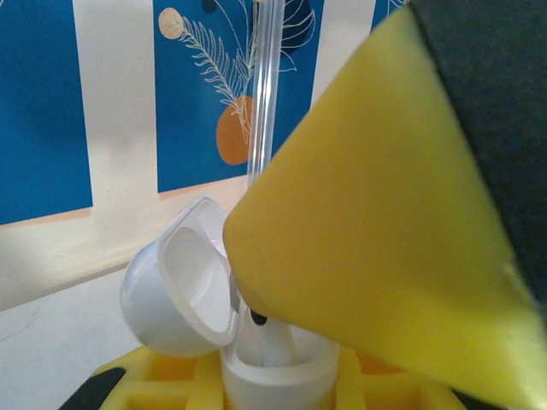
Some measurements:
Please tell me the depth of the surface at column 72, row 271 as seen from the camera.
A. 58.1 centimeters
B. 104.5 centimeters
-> A.
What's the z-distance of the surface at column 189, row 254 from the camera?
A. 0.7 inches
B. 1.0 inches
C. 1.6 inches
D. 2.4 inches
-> D.
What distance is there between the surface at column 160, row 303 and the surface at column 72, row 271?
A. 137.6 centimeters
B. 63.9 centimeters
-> B.
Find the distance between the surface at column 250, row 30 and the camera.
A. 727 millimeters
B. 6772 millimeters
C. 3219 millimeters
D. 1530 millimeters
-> A.
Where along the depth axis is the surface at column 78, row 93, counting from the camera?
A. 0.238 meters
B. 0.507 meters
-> B.
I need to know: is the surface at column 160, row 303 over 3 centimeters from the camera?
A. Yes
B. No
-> A.
